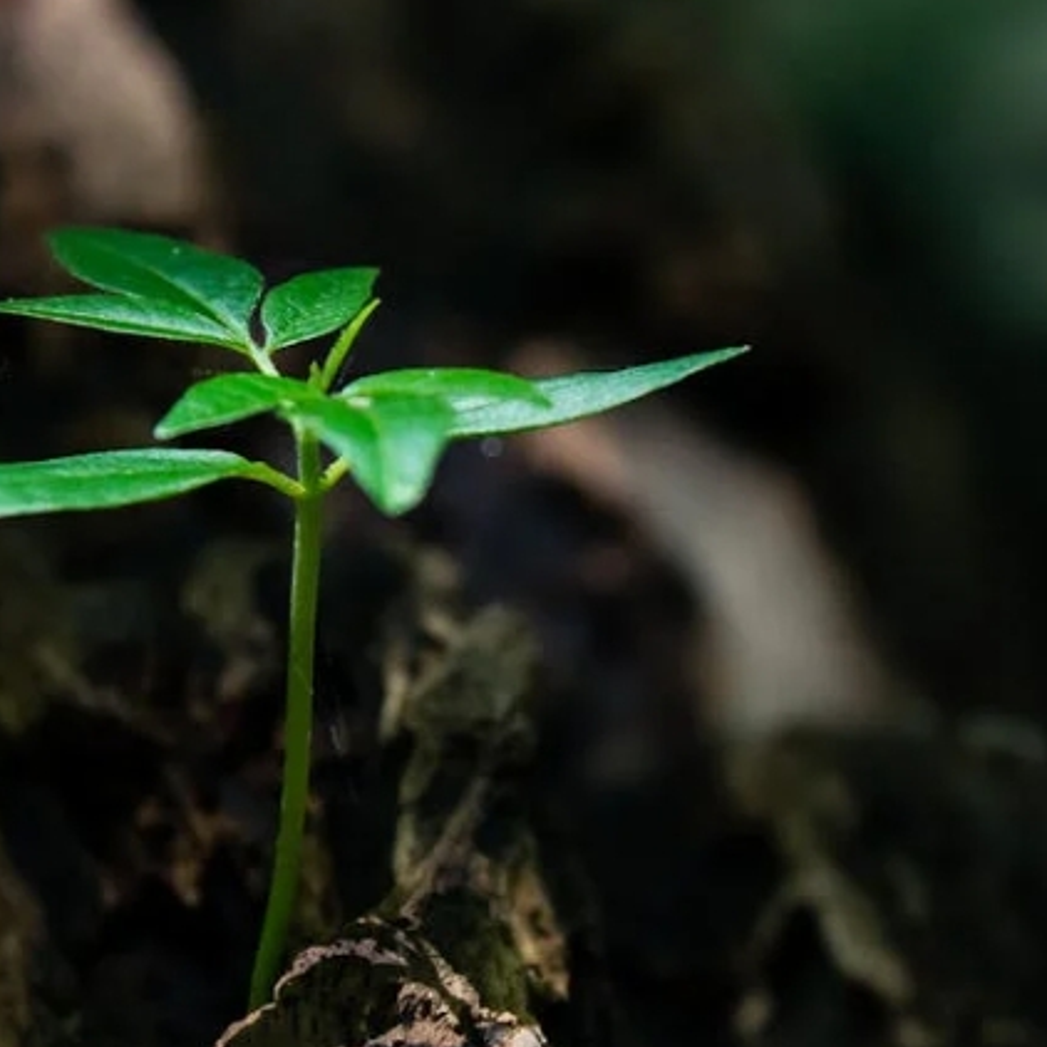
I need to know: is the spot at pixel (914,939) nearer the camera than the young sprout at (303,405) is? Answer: No
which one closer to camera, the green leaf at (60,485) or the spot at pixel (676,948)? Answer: The green leaf at (60,485) is closer.
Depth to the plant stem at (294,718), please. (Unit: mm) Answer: About 230 mm from the camera.
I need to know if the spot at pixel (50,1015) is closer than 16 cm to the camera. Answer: No
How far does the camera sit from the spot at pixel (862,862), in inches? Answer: About 11.9 in from the camera.
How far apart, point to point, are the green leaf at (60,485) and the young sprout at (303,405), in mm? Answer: It comes to 20 mm.
